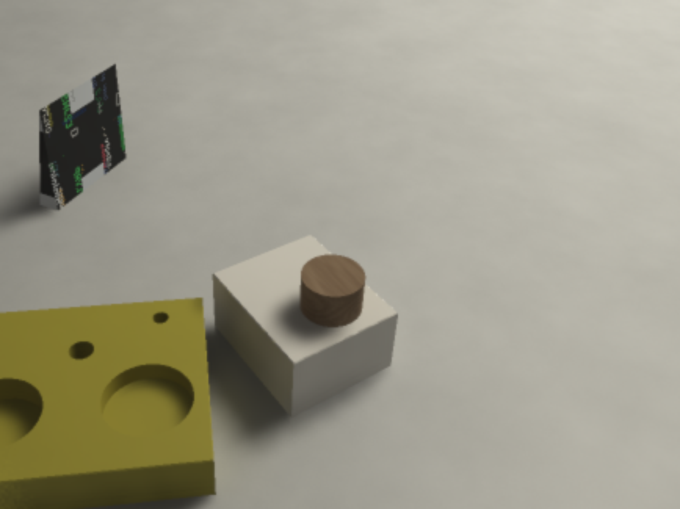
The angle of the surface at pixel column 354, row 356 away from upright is 0°.
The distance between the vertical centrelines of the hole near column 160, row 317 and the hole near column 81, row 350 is 4.0 centimetres.
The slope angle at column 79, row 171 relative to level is 90°.
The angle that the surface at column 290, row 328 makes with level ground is 0°.
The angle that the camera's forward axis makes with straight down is 51°.
